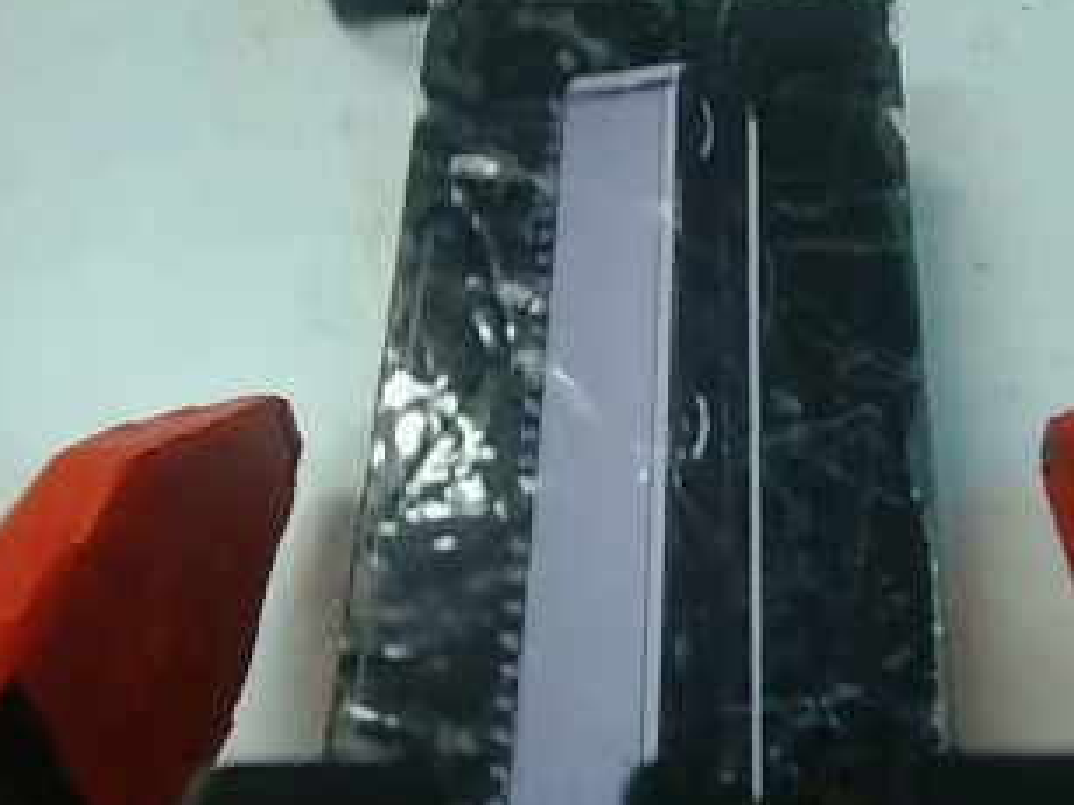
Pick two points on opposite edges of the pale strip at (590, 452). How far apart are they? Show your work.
Physical size ≈ 1.3 cm
Endpoints: (538, 448), (667, 458)
Size in the image = √((667 − 538)² + (458 − 448)²) = 129 px
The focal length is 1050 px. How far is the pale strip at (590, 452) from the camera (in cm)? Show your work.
Depth = focal length × physical size ÷ size in the image = 1050 × 1.3 ÷ 129 = 10.6 cm
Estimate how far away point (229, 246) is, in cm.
14.3
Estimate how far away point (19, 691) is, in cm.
7.3
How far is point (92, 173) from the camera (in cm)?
14.9
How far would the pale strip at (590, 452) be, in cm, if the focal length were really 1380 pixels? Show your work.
Depth = focal length × physical size ÷ size in the image = 1380 × 1.3 ÷ 129 = 13.9 cm
